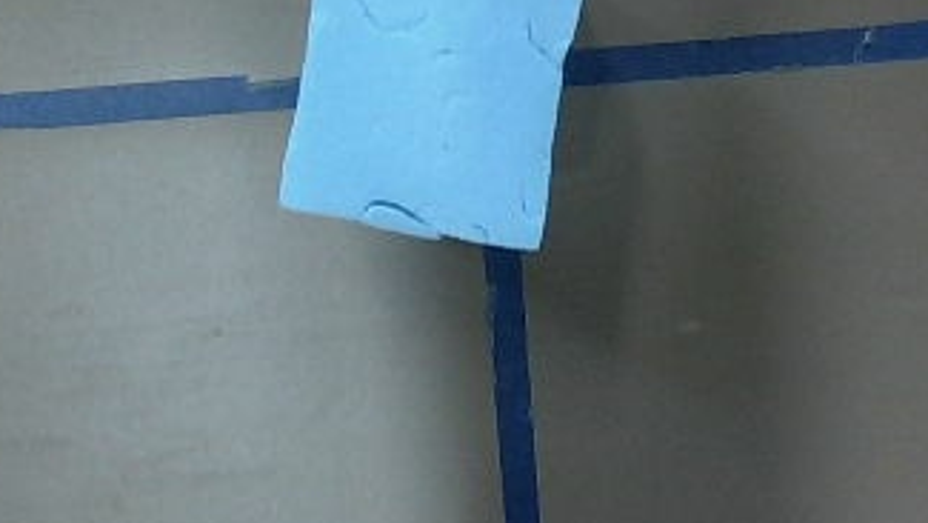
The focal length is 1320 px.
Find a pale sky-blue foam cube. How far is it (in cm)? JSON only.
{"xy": [432, 70], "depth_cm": 28.8}
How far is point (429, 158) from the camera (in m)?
0.292
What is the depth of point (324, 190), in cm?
29.3
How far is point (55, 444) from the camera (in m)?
0.364
